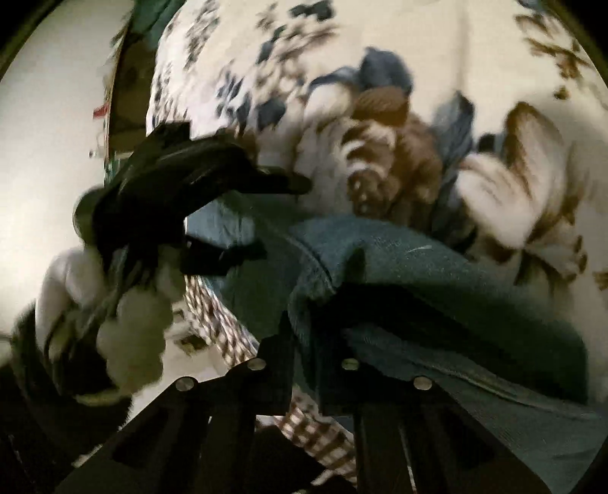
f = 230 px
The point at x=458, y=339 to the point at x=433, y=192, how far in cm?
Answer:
8.5
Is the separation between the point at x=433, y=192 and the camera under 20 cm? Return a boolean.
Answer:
true
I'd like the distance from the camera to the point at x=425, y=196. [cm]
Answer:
11.4
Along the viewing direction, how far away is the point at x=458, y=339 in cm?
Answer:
10.7
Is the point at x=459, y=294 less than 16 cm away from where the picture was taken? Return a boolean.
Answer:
true
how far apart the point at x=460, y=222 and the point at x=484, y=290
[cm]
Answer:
3.8
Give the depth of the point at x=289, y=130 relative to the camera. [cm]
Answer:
17.1
